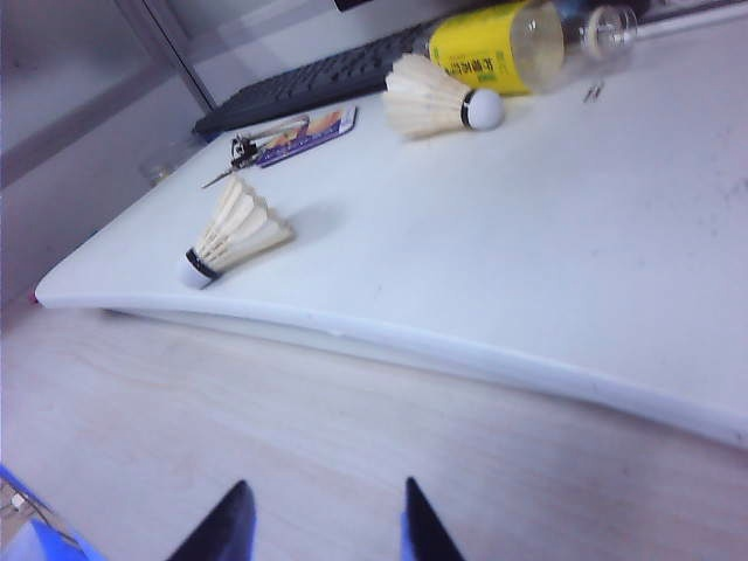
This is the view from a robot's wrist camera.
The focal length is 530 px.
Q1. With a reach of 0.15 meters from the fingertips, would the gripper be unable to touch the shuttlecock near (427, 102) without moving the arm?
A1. Yes

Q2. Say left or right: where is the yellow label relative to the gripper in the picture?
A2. Right

